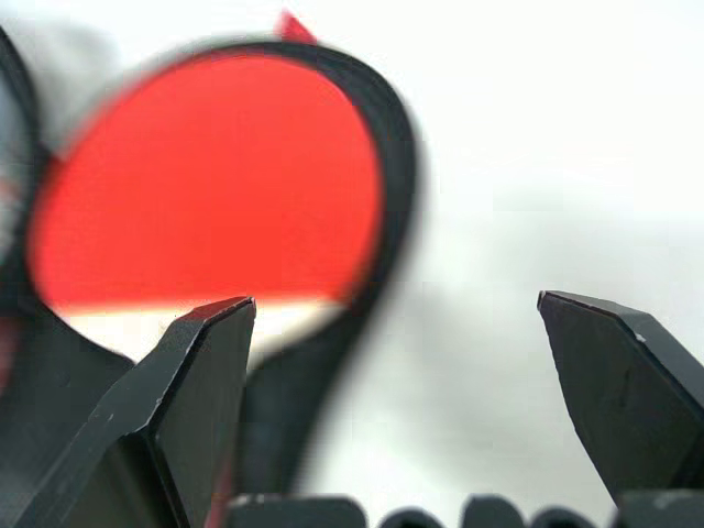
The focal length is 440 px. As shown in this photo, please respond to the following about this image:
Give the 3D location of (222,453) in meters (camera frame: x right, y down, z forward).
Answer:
(-0.023, 0.035, 0.080)

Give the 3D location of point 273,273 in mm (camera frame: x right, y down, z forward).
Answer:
(-29, 4, 174)

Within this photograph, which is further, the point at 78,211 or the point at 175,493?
the point at 78,211

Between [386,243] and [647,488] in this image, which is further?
[386,243]

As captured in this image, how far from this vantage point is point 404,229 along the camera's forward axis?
0.627 ft

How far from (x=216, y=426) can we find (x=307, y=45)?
0.697 feet

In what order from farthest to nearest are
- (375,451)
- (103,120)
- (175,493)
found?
(103,120) → (375,451) → (175,493)

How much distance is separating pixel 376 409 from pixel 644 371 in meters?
0.11

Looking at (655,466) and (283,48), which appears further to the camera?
(283,48)

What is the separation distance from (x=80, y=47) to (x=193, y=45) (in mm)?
71

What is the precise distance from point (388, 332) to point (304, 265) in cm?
4.3

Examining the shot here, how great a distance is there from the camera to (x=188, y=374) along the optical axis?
6.5 centimetres

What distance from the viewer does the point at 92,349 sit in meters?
0.18

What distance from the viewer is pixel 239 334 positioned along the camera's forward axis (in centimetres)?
9.3

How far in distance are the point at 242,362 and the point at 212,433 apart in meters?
0.02

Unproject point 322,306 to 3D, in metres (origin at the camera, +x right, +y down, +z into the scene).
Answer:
(-0.009, 0.016, 0.167)

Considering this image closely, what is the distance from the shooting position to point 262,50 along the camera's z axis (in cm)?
22.9

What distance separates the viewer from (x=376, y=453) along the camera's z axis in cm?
15.6

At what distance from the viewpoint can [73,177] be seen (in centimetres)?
21.0

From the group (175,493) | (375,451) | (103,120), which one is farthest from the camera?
(103,120)

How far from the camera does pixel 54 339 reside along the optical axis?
0.18 metres

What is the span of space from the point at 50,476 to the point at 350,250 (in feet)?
0.43

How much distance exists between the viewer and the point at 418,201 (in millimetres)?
199
